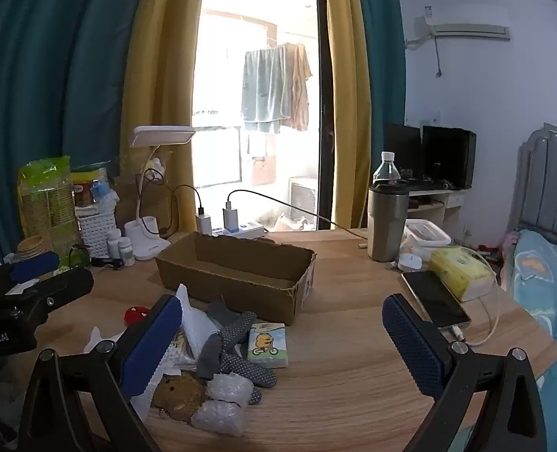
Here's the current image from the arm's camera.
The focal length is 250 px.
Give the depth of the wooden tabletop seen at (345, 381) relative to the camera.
Approximately 23.4 cm.
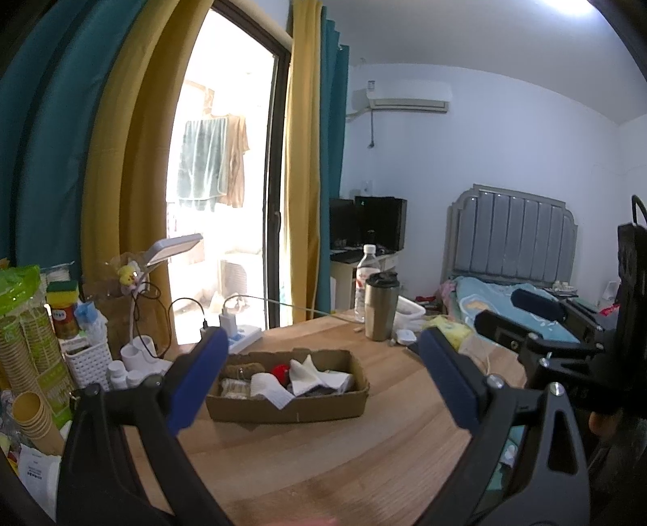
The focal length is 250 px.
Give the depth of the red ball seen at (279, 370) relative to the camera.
Approximately 41.3 cm.
